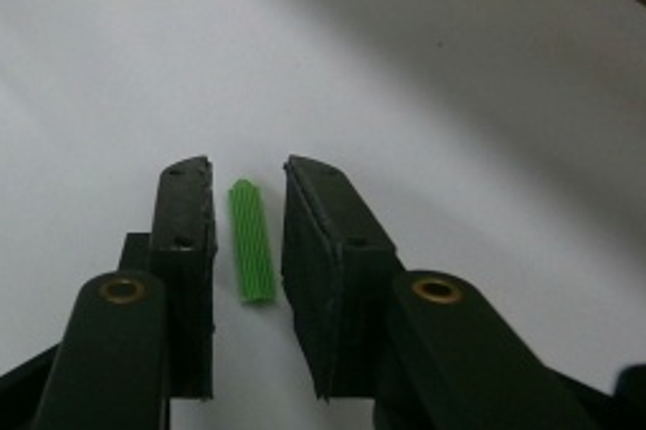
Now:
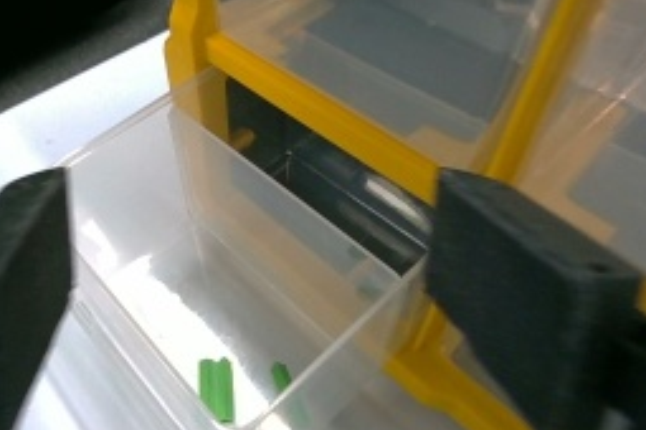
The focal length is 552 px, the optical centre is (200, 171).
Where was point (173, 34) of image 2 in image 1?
out of view
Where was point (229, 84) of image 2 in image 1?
out of view
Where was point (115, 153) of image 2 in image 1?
out of view
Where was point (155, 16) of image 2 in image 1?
out of view
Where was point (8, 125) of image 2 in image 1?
out of view
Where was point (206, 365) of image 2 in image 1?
out of view
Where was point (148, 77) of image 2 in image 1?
out of view
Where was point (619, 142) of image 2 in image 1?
out of view
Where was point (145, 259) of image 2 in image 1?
out of view
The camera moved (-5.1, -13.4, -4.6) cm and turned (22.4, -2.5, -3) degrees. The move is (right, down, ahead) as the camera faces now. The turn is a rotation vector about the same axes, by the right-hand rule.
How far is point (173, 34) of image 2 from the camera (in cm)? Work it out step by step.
In image 1: out of view, so can't triangulate
Depth ~ 22.7 cm
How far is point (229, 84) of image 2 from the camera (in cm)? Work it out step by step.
In image 1: out of view, so can't triangulate
Depth ~ 24.7 cm
